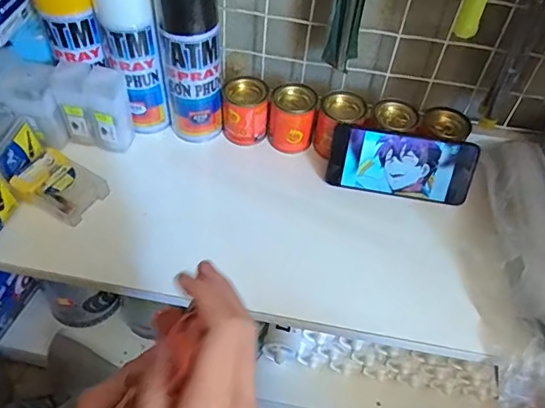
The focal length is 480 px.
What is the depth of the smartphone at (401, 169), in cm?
54.7
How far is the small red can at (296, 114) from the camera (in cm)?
58.5
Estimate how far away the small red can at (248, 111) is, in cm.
58.8
